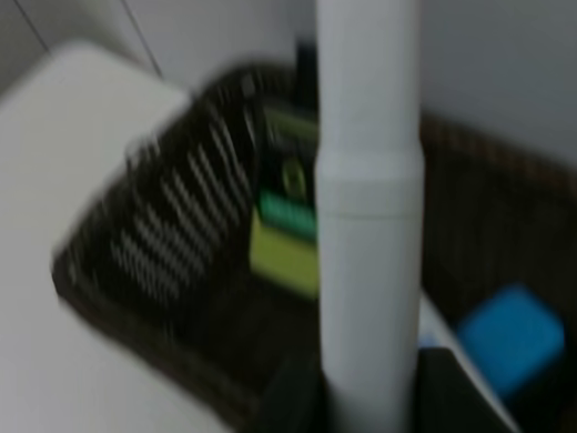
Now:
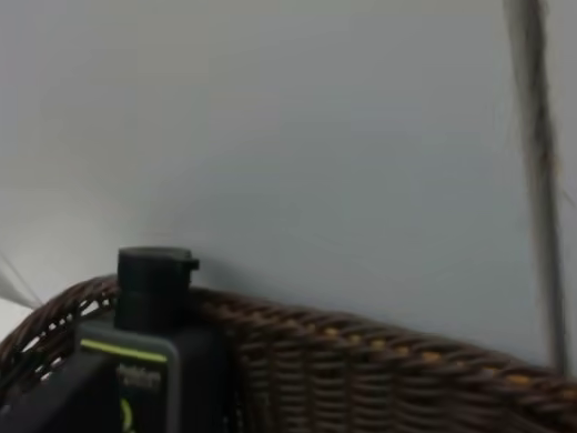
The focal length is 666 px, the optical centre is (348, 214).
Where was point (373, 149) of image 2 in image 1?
[510, 20]
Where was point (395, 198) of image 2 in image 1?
[514, 58]
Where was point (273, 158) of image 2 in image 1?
[424, 12]
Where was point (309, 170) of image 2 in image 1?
[451, 26]
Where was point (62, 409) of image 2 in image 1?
on the gripper
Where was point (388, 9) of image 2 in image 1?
out of view
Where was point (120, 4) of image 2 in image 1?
out of view
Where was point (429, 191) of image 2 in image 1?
[543, 57]
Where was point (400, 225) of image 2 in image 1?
[511, 78]
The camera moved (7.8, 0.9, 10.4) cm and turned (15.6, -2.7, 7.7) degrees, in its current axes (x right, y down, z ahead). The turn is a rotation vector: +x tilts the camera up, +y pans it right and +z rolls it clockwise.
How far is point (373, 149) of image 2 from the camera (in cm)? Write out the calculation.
Match in image 1: (510, 20)
Lens distortion: small
Without the rotation = (510, 20) rotated by (-15.6, 2.7, -7.7) degrees = (521, 184)
Shift in x = 521 - 373 = 148 px
Pixels from centre = 521 - 348 = 173 px
Depth = (focal length × move right - pixels from centre × move ahead) / shift = (666 × 7.8 - 173 × 10.4) / 148 = (5194.8 - 1799.2) / 148 = 3395.6 / 148 = 22.9 cm
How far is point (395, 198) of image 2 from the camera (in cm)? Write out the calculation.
Match in image 1: (514, 58)
Lens distortion: small
Without the rotation = (514, 58) rotated by (-15.6, 2.7, -7.7) degrees = (532, 218)
Shift in x = 532 - 395 = 137 px
Pixels from centre = 532 - 348 = 184 px
Depth = (focal length × move right - pixels from centre × move ahead) / shift = (666 × 7.8 - 184 × 10.4) / 137 = (5194.8 - 1913.6) / 137 = 3281.2 / 137 = 24.0 cm
